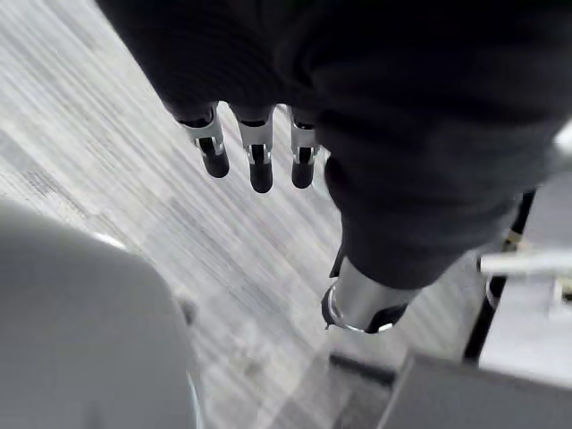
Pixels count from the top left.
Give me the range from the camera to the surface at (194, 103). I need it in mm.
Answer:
90 millimeters.
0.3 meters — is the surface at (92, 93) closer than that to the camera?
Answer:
No.
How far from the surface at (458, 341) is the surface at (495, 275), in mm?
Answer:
319 millimeters.
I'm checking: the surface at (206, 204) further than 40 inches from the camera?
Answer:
No.
